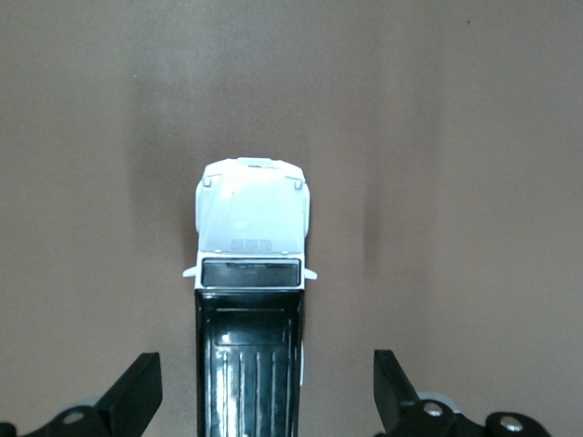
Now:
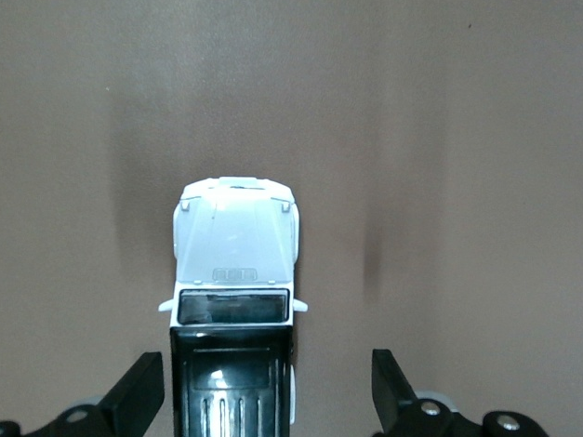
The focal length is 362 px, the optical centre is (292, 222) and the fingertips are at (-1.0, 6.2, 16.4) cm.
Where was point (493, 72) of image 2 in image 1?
[490, 65]
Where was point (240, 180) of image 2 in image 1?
[256, 161]
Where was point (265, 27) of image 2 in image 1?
[279, 21]
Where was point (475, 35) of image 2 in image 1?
[473, 31]
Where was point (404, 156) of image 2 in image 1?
[405, 142]
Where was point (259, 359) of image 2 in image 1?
[274, 319]
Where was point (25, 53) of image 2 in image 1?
[61, 42]
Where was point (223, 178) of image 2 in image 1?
[241, 159]
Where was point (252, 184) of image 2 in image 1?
[267, 164]
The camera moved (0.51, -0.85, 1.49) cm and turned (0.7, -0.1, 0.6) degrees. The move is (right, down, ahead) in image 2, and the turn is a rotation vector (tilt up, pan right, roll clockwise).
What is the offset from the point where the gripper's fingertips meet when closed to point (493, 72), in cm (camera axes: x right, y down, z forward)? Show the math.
Match in image 1: (490, 65)
Lens distortion: small
Corrected for the turn = (490, 65) rotated by (-0.7, 0.1, -0.6) degrees = (488, 68)
Shift in x = 488 − 493 = -5 px, too small to triangulate
Estimated depth ≈ 17.0 cm
Right of the camera ≈ 9.6 cm
Down from the camera ≈ -7.1 cm
Offset = (right, down, depth) − fingertips = (9.6, -7.1, 17.0) − (-1.0, 6.2, 16.4) = (10.6, -13.3, 0.6) cm
Between the fingers? no
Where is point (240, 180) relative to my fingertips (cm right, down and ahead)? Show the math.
Match in image 1: (256, 161)
Lens distortion: small
Corrected for the turn = (256, 161) rotated by (-0.7, 0.1, -0.6) degrees = (256, 166)
Shift in x = 256 − 240 = 16 px
Pixels from centre = 256 − 292 = -36 px
Depth = (focal length × move right − pixels from centre × move ahead) ÷ shift = (362 × 0.51 − (-36) × 1.49) ÷ 16 = (184.62 − (-53.64)) ÷ 16 = 238.26 ÷ 16 = 14.9 cm
Right of the camera = (x − centre x) × depth ÷ focal length = (240 − 292) × 14.9 ÷ 362 = -2.1 cm
Down from the camera = (y − centre y) × depth ÷ focal length = (180 − 222) × 14.9 ÷ 362 = -1.7 cm
Offset = (right, down, depth) − fingertips = (-2.1, -1.7, 14.9) − (-1.0, 6.2, 16.4) = (-1.1, -7.9, -1.5) cm
Between the fingers? no
